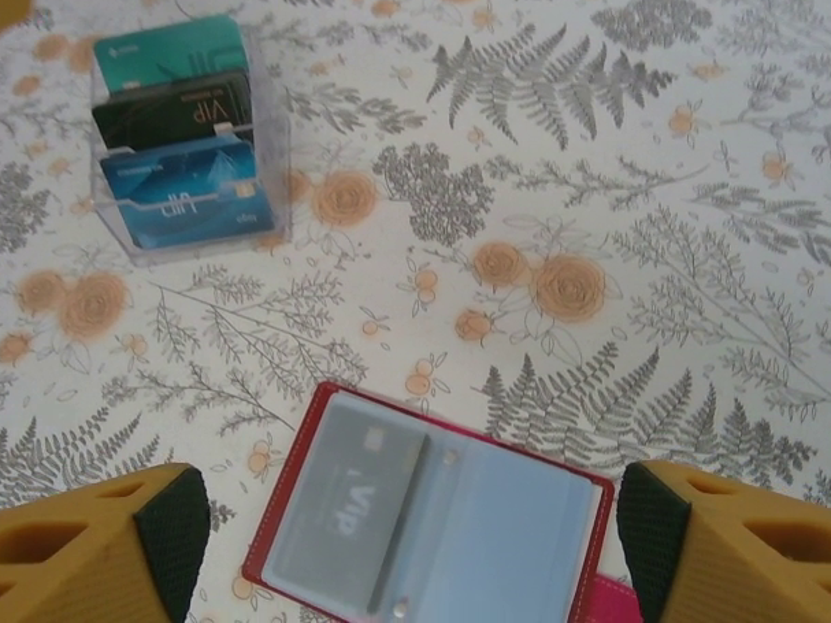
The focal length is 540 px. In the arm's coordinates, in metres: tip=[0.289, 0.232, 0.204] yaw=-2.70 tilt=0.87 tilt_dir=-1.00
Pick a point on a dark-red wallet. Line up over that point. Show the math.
Dark-red wallet: at (519, 534)
Where the gripper would land: (472, 509)
Error right in the picture: about 0.021 m
Error up in the picture: about -0.011 m
Picture right, in the arm's axes = (cos(yaw), sin(yaw)) = (cos(-2.70), sin(-2.70)) = (-0.904, -0.427)
Picture up, in the arm's axes = (-sin(yaw), cos(yaw)) = (0.427, -0.904)
Move = error right * picture right + error up * picture up = 0.021 * (-0.904, -0.427) + (-0.011) * (0.427, -0.904) = (-0.024, 0.001) m
Goal = tip + move = (0.289, 0.232) + (-0.024, 0.001) = (0.265, 0.233) m
Length of the move = sqrt((-0.024)^2 + 0.001^2) = 0.024 m
Lined up before the move (within 0.02 m)? 0.024 >= 0.02, so no
